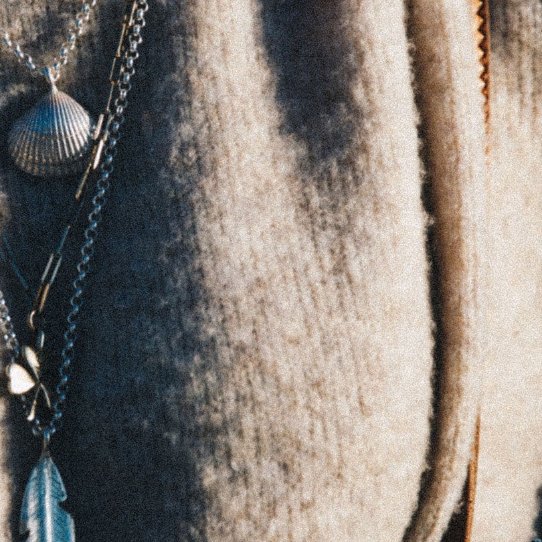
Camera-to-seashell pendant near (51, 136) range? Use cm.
approx. 67.8 centimeters
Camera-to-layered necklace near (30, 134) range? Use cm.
approx. 68.0 centimeters
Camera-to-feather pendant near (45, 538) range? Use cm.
approx. 65.9 centimeters
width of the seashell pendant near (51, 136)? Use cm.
approx. 2.9 centimeters
